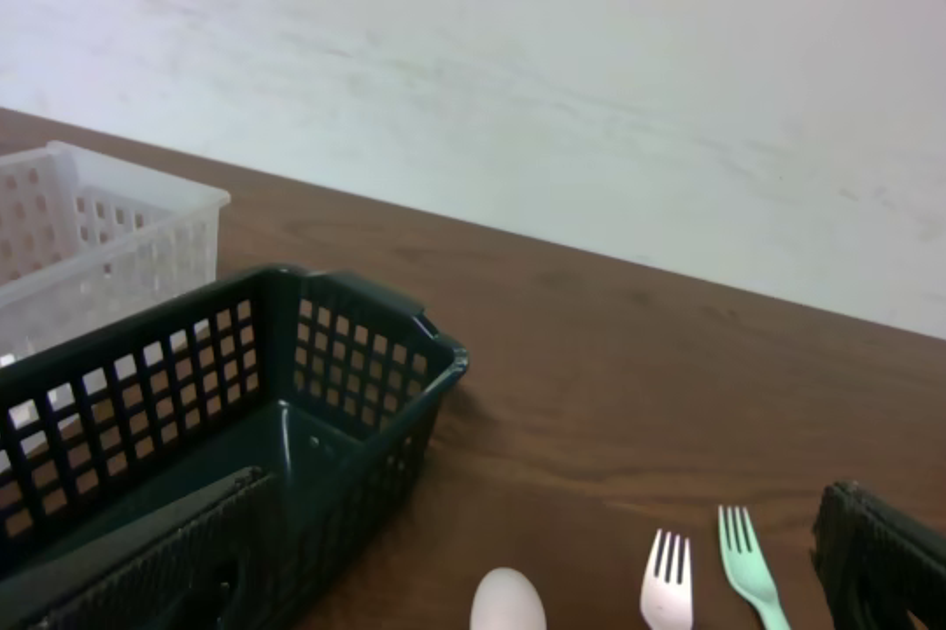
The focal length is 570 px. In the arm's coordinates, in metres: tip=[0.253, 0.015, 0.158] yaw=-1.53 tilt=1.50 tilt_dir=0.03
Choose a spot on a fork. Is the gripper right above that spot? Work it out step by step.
Fork: at (664, 594)
Where the gripper would land: below the image
Gap right in the image ~ 0.088 m
Gap up in the image ~ 0.113 m
Image right, in the arm's axes = (cos(yaw), sin(yaw)) = (cos(-1.53), sin(-1.53)) = (0.041, -0.999)
Image up, in the arm's axes = (-sin(yaw), cos(yaw)) = (0.999, 0.041)
Move = gap right * image right + gap up * image up = 0.088 * (0.041, -0.999) + 0.113 * (0.999, 0.041) = (0.116, -0.083) m
Target = tip + move = (0.253, 0.015) + (0.116, -0.083) = (0.369, -0.068) m
Distance to move = sqrt(0.116**2 + (-0.083)**2) = 0.143 m
Lined up (within 0.02 m)? 0.143 >= 0.02, so no
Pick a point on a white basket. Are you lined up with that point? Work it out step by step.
White basket: at (72, 279)
Where the gripper would land: below the image
Gap right in the image ~ -0.212 m
Gap up in the image ~ 0.169 m
Image right, in the arm's axes = (cos(yaw), sin(yaw)) = (cos(-1.53), sin(-1.53)) = (0.041, -0.999)
Image up, in the arm's axes = (-sin(yaw), cos(yaw)) = (0.999, 0.041)
Move = gap right * image right + gap up * image up = -0.212 * (0.041, -0.999) + 0.169 * (0.999, 0.041) = (0.160, 0.219) m
Target = tip + move = (0.253, 0.015) + (0.160, 0.219) = (0.413, 0.234) m
Distance to move = sqrt(0.160**2 + 0.219**2) = 0.271 m
Lined up (within 0.02 m)? 0.271 >= 0.02, so no
